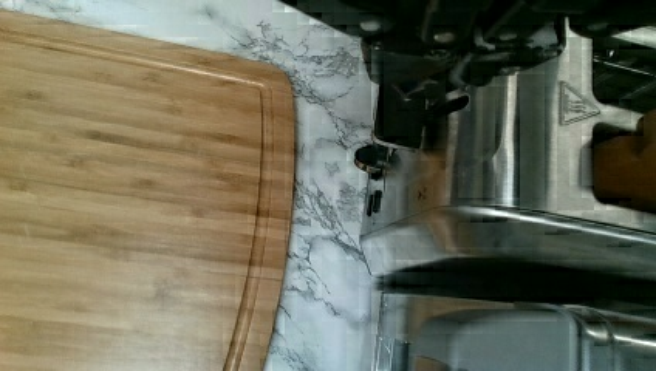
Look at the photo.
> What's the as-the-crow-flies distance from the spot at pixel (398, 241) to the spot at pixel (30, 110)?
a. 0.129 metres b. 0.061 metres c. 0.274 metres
c
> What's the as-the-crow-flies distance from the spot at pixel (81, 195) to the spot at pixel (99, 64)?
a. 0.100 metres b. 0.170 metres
a
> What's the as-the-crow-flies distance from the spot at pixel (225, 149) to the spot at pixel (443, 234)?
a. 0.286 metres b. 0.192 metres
b
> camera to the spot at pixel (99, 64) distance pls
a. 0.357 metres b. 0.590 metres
a
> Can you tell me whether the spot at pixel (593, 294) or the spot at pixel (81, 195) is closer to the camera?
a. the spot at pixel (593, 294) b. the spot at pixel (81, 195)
a
